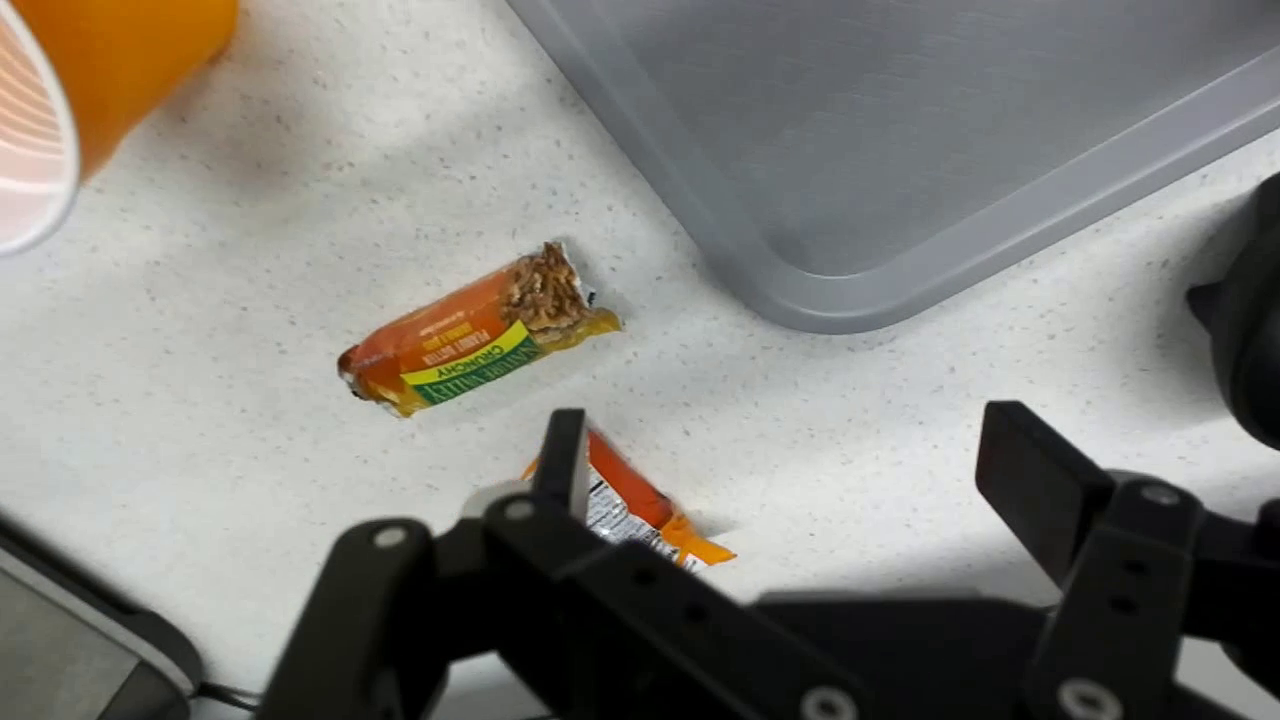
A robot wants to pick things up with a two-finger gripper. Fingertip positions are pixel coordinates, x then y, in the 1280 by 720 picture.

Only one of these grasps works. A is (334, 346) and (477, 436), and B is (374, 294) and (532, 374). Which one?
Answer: B

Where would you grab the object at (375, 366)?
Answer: [[410, 265], [554, 372]]

